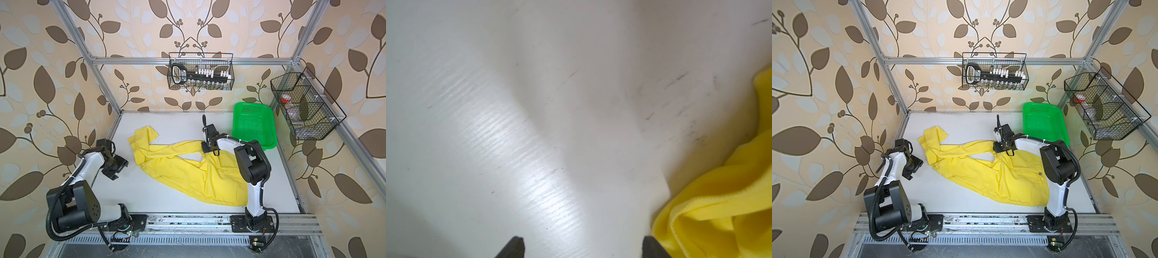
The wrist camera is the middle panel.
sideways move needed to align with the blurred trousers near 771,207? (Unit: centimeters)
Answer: 14.8 cm right
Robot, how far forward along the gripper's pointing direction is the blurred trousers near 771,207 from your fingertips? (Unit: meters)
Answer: about 0.041 m
